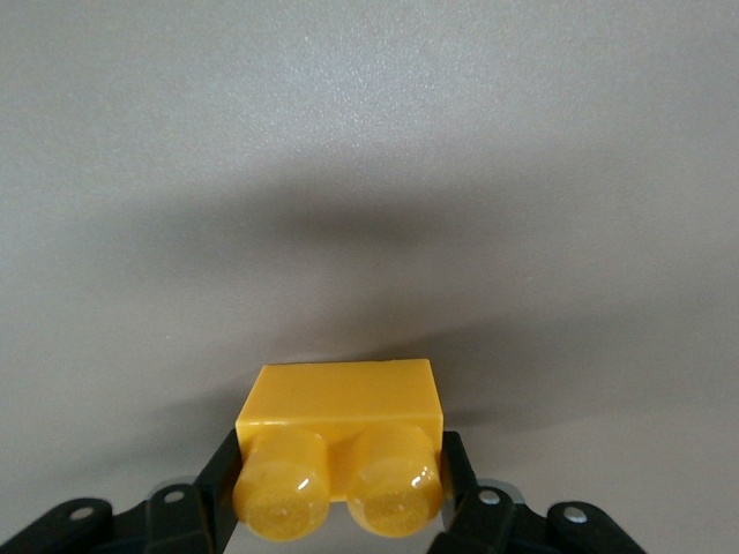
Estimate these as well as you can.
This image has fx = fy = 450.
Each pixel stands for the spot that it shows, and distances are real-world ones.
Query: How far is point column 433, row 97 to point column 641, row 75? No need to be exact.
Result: 7 centimeters
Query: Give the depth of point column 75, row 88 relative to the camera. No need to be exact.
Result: 14 centimeters
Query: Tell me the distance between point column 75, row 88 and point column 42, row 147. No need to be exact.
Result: 2 centimeters
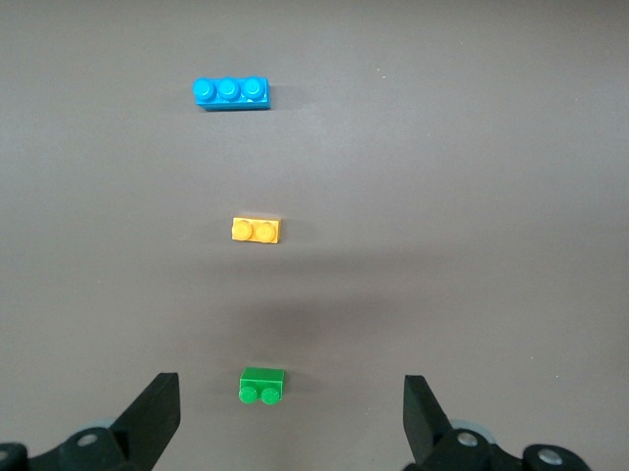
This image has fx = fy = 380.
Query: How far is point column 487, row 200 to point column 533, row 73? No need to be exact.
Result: 19 centimeters
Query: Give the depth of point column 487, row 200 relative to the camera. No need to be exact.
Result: 56 centimeters
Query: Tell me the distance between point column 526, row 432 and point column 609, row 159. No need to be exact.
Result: 44 centimeters
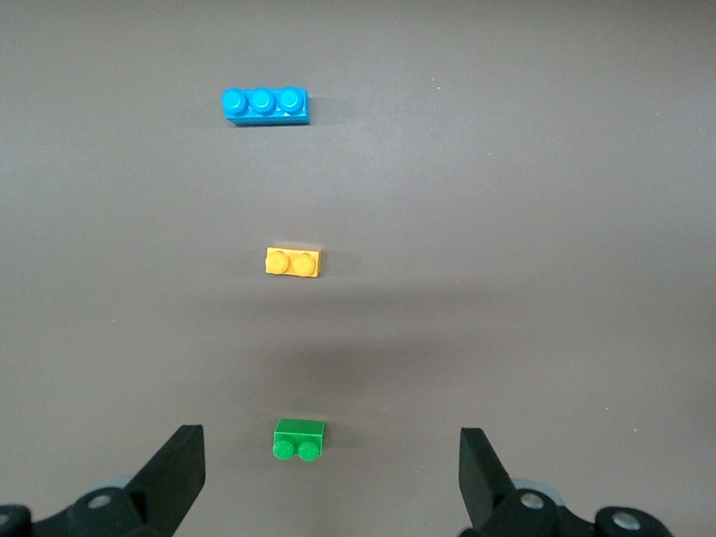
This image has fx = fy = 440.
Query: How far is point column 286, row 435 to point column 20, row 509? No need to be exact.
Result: 48 centimeters
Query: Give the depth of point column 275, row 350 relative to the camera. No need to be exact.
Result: 58 centimeters
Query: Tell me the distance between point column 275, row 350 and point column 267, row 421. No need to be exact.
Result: 10 centimeters
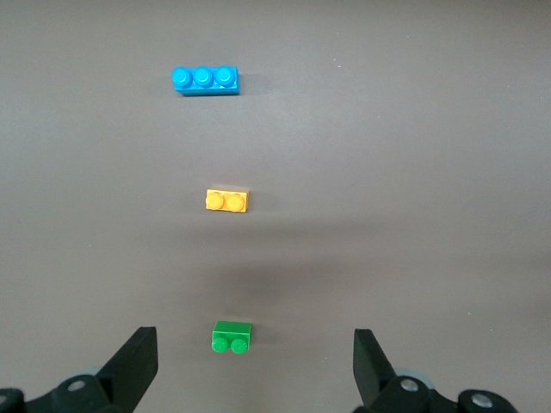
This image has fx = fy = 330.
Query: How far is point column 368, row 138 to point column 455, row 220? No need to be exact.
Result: 21 centimeters
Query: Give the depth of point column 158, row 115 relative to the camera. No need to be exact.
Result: 54 centimeters
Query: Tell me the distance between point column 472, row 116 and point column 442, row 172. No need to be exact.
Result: 10 centimeters
